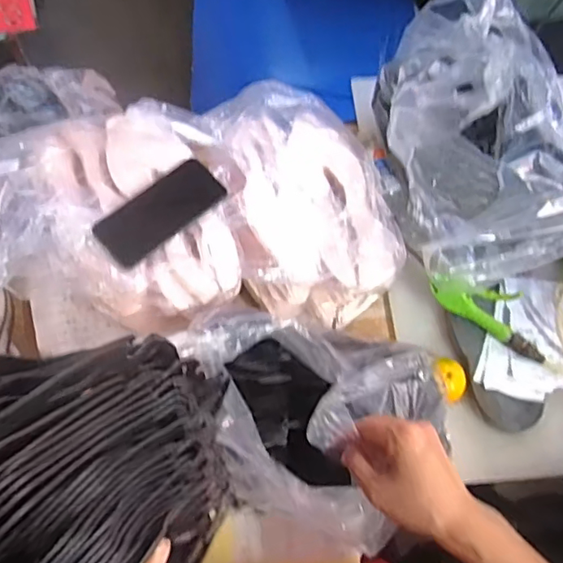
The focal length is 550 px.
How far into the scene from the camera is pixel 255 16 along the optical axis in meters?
1.539

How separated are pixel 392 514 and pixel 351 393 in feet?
0.384

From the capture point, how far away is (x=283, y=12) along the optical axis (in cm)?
152.4

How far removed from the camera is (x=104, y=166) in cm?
73.2

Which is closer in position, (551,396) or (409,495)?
(409,495)

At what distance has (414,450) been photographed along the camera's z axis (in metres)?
0.424

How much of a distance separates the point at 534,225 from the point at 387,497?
39.6cm

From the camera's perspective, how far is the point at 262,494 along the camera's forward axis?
0.547m

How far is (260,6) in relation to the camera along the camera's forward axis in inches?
60.87

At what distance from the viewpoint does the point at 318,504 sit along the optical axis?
0.579 m

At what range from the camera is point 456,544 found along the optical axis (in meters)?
0.399

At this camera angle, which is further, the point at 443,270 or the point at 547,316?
the point at 547,316

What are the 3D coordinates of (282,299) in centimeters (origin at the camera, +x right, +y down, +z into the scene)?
(0.3, 2.2, 73.4)

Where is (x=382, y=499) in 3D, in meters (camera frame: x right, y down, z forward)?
(0.078, 0.166, 0.428)

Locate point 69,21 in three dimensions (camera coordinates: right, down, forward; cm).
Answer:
(-79.1, -97.9, 203.4)

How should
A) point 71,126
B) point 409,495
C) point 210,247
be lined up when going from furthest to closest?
point 71,126
point 210,247
point 409,495

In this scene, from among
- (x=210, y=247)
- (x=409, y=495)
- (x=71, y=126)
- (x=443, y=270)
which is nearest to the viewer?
(x=409, y=495)

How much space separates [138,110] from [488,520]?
609 mm

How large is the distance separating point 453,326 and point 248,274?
0.289 m

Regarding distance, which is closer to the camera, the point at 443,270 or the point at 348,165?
the point at 443,270

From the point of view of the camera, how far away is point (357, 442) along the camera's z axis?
46.6cm

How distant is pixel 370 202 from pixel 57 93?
4.188 feet

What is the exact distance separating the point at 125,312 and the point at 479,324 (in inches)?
18.16
